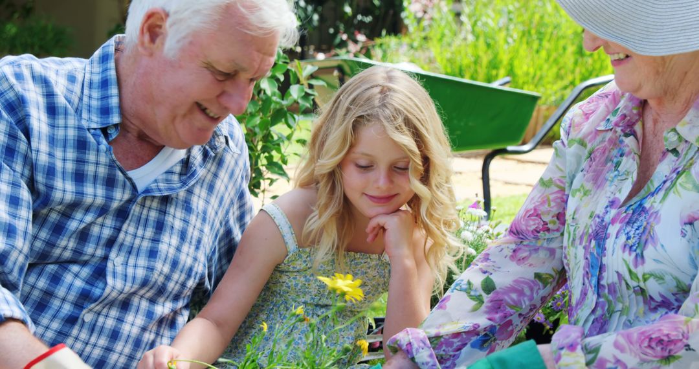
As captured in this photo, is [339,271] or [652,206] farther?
[339,271]

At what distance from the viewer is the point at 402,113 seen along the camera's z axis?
7.14 feet

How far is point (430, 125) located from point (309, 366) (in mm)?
905

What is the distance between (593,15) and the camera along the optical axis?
1.51 metres

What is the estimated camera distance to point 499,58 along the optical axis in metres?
7.05

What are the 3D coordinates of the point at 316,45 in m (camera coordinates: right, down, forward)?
(-0.47, -1.98, 11.22)

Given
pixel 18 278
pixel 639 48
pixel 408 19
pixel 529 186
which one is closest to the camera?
pixel 639 48

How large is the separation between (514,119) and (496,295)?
2233 millimetres

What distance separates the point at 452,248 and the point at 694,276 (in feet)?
3.20

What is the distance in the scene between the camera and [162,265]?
199 cm

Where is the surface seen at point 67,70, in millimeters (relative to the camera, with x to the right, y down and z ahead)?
(-699, -283, 1952)

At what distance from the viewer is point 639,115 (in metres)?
1.68

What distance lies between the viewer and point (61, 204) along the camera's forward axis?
186 centimetres

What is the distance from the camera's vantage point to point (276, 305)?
2268 millimetres

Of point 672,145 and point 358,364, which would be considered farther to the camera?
point 358,364

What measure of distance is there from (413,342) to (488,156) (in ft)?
6.50

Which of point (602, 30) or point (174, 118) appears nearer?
point (602, 30)

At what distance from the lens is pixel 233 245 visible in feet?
7.54

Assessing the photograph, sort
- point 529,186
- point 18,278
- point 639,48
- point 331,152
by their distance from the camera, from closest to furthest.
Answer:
1. point 639,48
2. point 18,278
3. point 331,152
4. point 529,186

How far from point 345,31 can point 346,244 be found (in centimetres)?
857

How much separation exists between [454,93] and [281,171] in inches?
40.9

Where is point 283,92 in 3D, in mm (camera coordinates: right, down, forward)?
(-742, -1024, 8805)

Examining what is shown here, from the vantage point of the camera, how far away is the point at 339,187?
2.23 m
